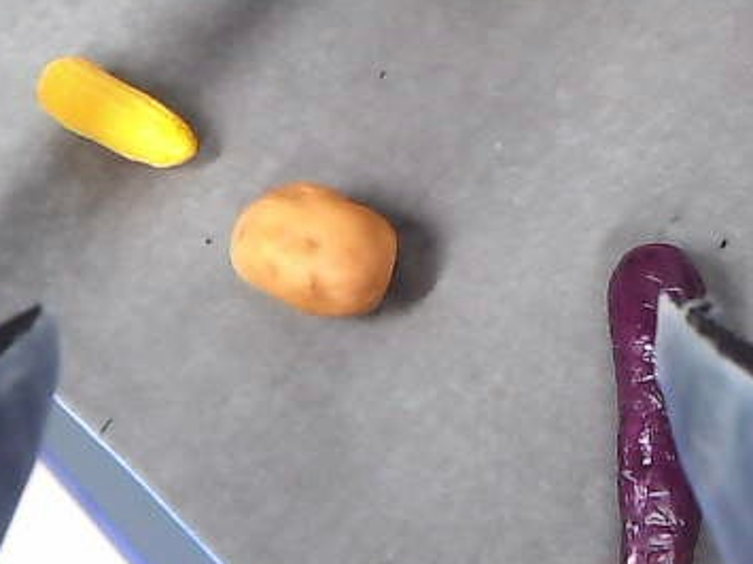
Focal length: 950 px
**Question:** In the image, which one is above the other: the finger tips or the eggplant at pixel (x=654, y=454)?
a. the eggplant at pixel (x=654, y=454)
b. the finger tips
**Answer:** b. the finger tips

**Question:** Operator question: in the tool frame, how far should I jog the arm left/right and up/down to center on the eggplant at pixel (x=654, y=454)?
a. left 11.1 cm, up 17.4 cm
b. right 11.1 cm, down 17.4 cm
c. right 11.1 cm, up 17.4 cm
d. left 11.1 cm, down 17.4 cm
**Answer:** b. right 11.1 cm, down 17.4 cm

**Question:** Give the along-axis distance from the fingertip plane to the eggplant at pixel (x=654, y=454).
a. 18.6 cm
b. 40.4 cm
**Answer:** a. 18.6 cm

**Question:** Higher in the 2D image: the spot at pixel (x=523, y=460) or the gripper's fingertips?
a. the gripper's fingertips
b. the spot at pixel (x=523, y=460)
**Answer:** a. the gripper's fingertips

